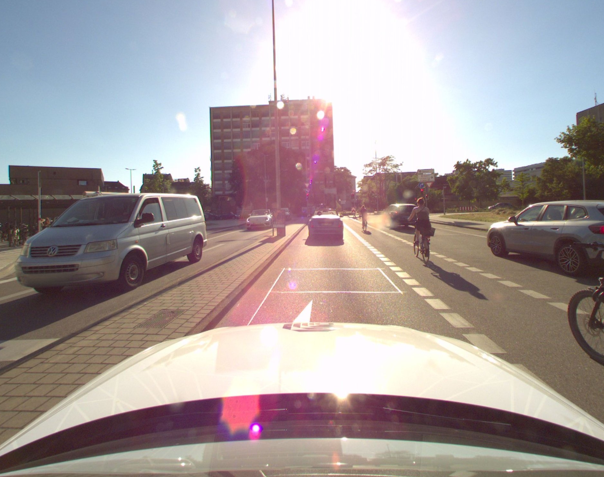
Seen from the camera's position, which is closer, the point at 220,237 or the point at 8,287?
the point at 8,287

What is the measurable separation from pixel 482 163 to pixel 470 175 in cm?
625

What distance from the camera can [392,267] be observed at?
25.7 ft

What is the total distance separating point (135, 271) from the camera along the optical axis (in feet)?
20.4

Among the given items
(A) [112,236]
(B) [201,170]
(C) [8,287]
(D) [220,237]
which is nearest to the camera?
(A) [112,236]

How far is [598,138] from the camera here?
28962 mm

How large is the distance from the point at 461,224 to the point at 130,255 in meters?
21.6

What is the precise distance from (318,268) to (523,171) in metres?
81.1

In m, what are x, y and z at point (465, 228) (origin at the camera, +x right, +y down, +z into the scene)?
(10.40, -0.65, 19.81)

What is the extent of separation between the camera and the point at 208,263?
28.1 feet

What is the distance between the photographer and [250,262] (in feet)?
26.1

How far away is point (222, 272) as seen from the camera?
6.70m

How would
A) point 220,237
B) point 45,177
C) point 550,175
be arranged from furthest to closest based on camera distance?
point 550,175 > point 45,177 > point 220,237

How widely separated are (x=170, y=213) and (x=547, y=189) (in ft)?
283

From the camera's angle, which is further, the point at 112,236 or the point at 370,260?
the point at 370,260

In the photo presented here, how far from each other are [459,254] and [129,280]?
8902 mm

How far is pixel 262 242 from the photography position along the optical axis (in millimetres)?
12224

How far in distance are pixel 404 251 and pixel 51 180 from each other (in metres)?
44.8

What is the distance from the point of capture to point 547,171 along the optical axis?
2768 inches

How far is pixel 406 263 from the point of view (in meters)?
8.32

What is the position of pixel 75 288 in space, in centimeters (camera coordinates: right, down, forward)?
(-444, 96, 624)

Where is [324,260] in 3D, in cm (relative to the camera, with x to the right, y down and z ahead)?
(62, 59, 884)

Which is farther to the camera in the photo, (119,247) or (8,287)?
(8,287)
